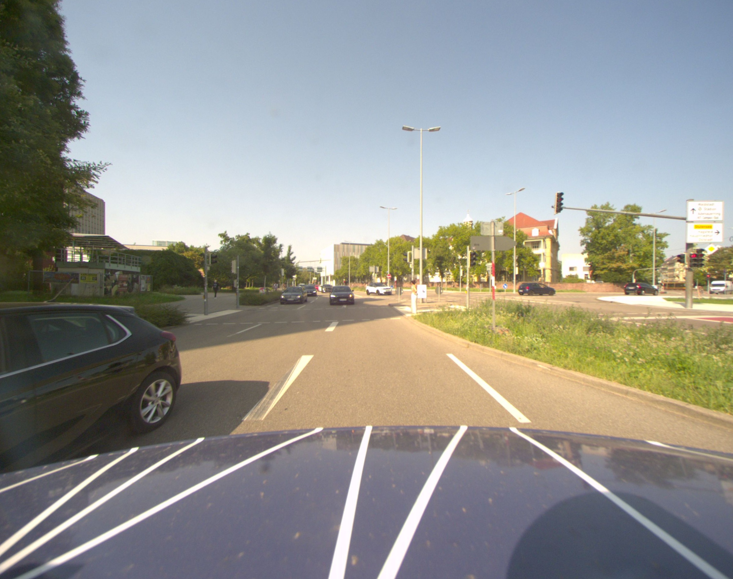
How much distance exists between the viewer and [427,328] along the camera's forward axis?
9129 millimetres

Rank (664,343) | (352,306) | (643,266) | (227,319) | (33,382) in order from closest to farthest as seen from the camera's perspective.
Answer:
(33,382)
(664,343)
(227,319)
(352,306)
(643,266)

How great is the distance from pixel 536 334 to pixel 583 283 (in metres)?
74.7

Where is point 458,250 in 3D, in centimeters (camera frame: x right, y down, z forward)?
(2494, -1057, 7609)

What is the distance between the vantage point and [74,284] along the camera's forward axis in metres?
17.7

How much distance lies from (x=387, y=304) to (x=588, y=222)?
77978 mm

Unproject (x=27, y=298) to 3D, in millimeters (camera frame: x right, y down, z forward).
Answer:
(-23045, 614, 19267)

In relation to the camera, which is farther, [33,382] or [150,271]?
[150,271]

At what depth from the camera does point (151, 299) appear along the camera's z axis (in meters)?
20.1

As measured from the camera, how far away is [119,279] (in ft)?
64.1

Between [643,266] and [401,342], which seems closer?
[401,342]

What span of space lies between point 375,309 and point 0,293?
30451 millimetres

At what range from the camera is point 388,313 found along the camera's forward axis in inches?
585

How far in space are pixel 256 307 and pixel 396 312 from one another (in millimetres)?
10514

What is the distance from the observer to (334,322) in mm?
12081

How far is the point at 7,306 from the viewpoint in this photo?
14.2 metres

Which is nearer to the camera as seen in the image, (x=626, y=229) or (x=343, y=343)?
(x=343, y=343)

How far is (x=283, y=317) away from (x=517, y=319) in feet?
35.5

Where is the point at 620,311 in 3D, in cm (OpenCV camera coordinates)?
(1317, 111, 1442)

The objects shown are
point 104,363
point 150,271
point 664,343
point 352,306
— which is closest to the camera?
point 104,363

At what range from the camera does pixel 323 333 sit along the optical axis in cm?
959

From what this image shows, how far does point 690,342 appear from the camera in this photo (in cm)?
525

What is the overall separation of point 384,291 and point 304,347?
28.8m
